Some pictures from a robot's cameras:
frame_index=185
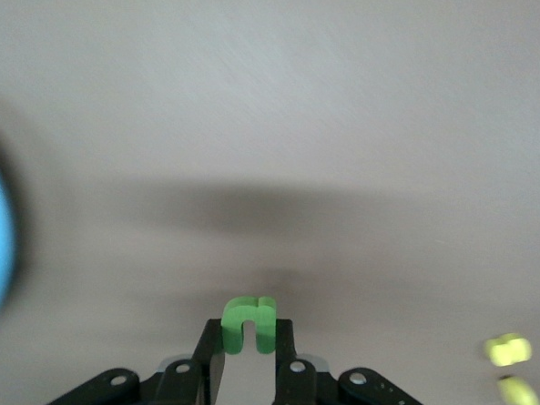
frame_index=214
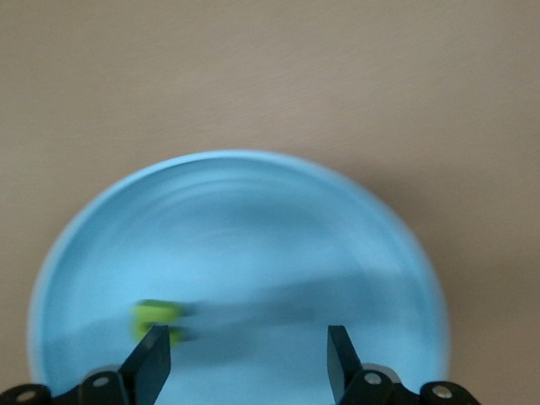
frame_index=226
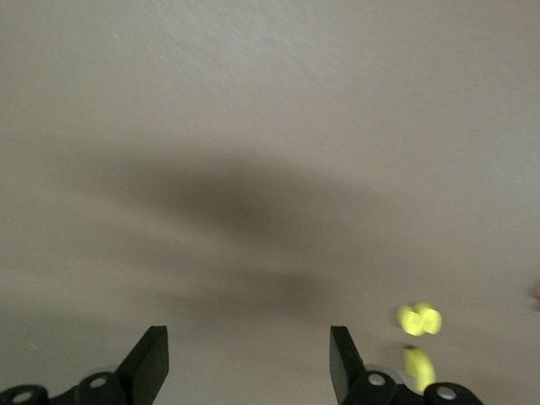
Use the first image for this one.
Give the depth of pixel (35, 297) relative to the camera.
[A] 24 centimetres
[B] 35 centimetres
A
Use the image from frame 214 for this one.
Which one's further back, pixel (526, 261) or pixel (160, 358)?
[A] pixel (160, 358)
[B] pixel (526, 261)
B
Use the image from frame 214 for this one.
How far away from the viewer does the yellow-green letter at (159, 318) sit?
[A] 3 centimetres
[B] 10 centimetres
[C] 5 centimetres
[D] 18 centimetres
D
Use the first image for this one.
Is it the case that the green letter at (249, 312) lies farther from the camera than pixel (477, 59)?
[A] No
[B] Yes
A
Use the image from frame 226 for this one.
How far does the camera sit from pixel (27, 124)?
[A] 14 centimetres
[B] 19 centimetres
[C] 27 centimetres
B
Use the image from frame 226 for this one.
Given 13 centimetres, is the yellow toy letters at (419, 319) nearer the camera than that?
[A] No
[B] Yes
A
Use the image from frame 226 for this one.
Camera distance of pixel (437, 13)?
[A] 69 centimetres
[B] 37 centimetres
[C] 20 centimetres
C
